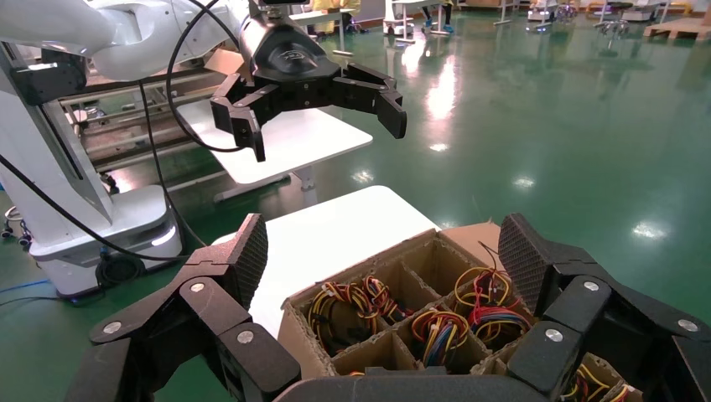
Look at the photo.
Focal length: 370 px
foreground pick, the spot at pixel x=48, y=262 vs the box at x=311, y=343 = box at x=311, y=343
